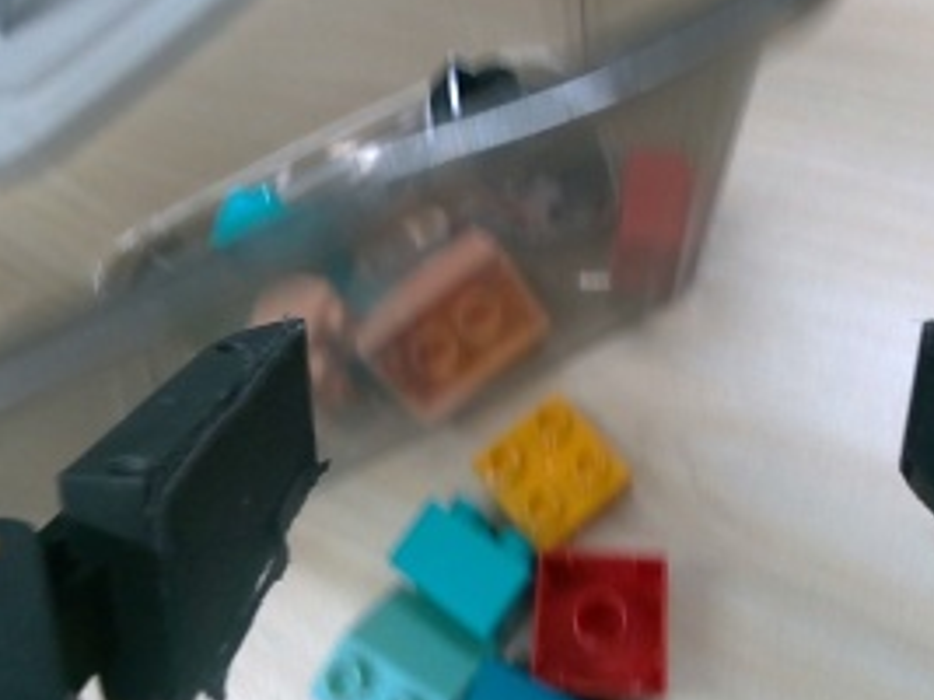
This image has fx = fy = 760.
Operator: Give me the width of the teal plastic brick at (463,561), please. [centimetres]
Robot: 2.1 cm
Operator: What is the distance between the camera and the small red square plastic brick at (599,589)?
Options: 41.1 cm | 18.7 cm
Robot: 18.7 cm
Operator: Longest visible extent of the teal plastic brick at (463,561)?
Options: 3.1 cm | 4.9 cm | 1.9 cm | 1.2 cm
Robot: 3.1 cm
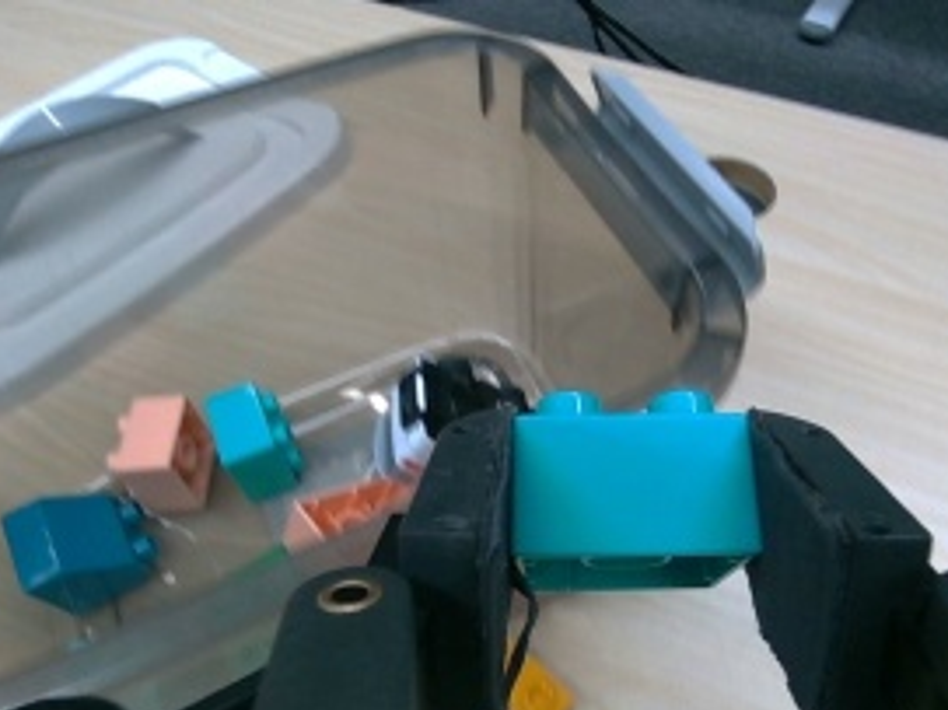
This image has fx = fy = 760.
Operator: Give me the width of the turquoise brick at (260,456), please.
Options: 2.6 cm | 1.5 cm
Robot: 2.6 cm
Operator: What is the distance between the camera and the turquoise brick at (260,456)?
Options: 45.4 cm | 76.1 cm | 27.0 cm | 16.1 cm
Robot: 27.0 cm
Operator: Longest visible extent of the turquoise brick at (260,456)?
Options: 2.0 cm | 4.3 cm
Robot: 4.3 cm
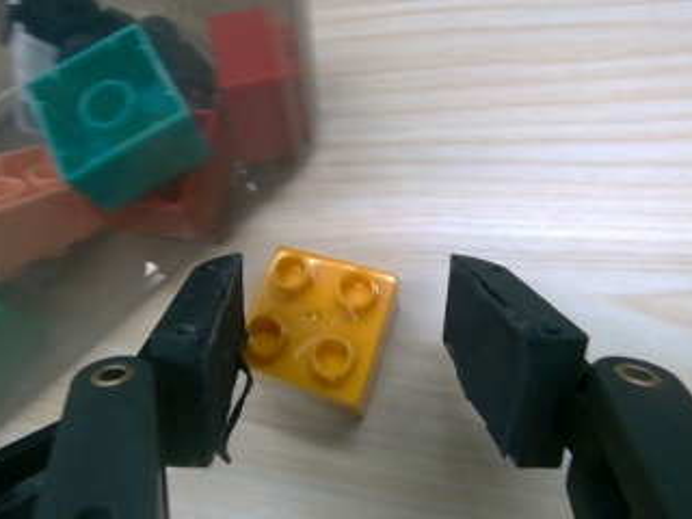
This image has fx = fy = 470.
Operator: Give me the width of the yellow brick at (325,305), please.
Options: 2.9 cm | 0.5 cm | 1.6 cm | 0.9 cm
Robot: 2.9 cm
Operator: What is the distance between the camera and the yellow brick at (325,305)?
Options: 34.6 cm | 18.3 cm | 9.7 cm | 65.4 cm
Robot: 9.7 cm
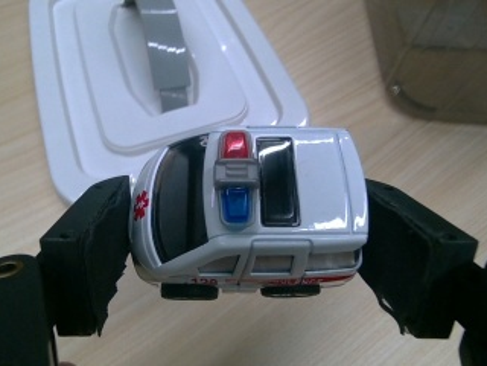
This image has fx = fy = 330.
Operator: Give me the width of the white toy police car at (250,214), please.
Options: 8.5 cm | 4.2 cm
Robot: 4.2 cm
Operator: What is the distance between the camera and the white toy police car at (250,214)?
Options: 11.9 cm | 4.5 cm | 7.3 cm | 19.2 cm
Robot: 7.3 cm
